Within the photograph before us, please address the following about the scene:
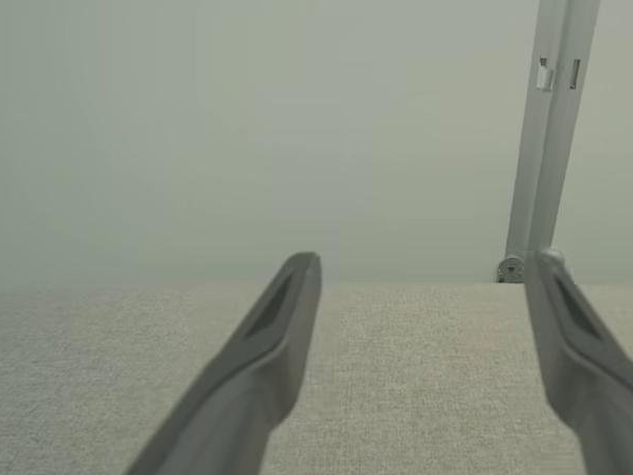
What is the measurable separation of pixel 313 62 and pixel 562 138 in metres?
0.321

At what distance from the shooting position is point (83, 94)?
0.642m

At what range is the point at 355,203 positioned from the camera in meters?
0.664

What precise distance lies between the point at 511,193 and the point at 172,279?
474 millimetres

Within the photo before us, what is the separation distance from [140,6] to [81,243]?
31.8cm

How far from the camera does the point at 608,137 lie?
1.971 feet

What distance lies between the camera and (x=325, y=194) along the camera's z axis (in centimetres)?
66.3

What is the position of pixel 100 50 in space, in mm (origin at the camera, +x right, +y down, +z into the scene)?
(-238, -209, 617)

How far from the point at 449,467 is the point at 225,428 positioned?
18.7cm

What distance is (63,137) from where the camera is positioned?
668 millimetres

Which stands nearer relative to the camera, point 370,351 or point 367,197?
point 370,351

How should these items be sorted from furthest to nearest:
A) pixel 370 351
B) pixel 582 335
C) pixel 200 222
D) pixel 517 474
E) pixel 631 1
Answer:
pixel 200 222 > pixel 631 1 > pixel 370 351 > pixel 517 474 > pixel 582 335

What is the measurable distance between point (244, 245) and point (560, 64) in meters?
0.460

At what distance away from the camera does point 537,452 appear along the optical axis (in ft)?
0.741

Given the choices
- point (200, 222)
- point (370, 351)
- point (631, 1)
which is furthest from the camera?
point (200, 222)

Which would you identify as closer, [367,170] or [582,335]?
[582,335]

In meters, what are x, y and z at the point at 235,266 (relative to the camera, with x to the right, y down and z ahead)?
(-0.107, 0.040, 0.724)

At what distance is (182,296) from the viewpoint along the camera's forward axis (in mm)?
390

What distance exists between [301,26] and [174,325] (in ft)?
1.234

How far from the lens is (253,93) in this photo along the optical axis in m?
0.617

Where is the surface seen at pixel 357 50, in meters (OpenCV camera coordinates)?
(0.048, -0.213, 0.582)

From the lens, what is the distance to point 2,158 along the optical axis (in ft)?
2.261

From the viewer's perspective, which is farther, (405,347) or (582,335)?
(405,347)
